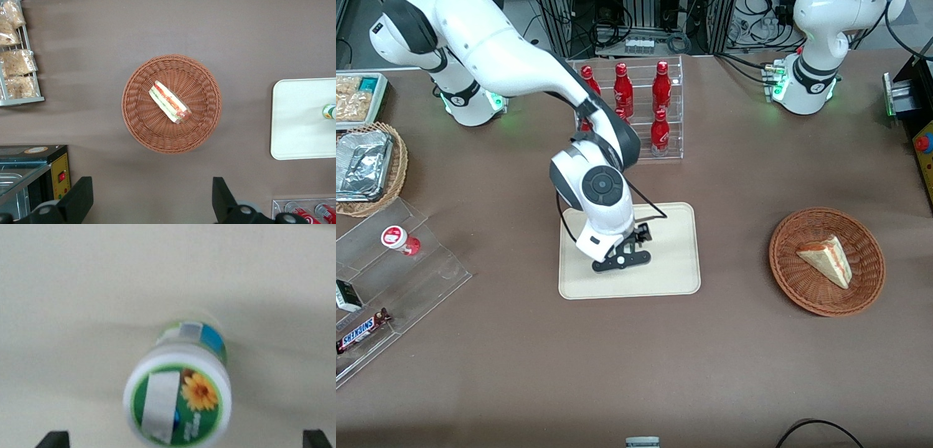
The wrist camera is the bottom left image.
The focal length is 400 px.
- How far away is the tray @ <4, 287> from the hand's fingertips? Tell me briefly.
- The fingertips are 190 mm from the tray @ <4, 287>.
